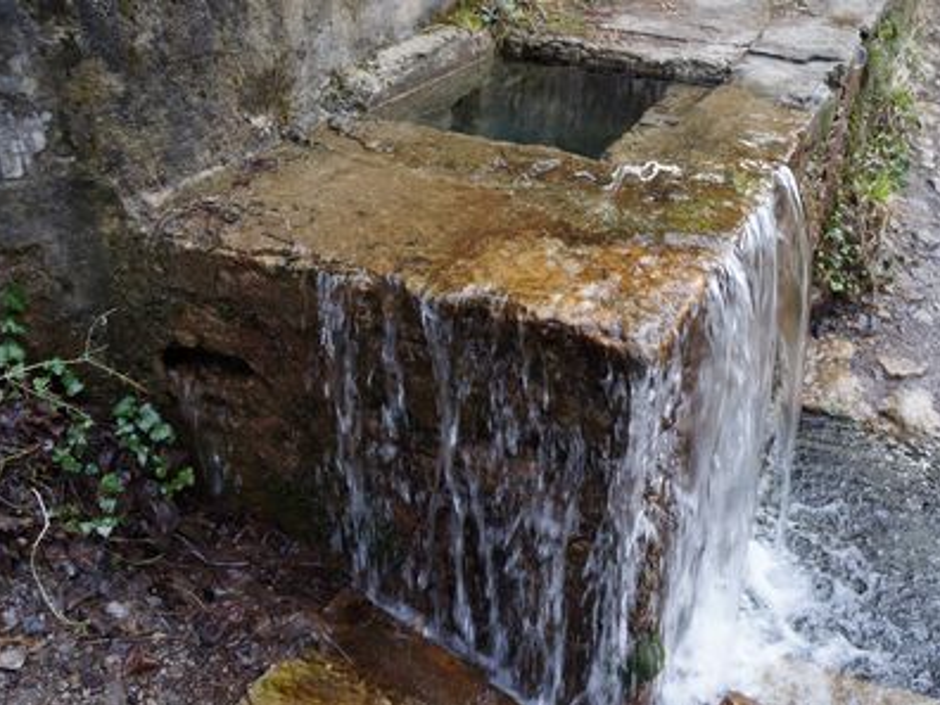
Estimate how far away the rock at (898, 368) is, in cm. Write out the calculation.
Endpoints: (880, 366), (926, 367)
Real size ~ 20.9 cm
Size in the image = sqrt((926 - 880)**2 + (367 - 366)**2) = 46 px
Focal length ~ 1000 px
Depth = focal length * real size / size in the image = 1000 * 20.9 / 46 = 454.3 cm
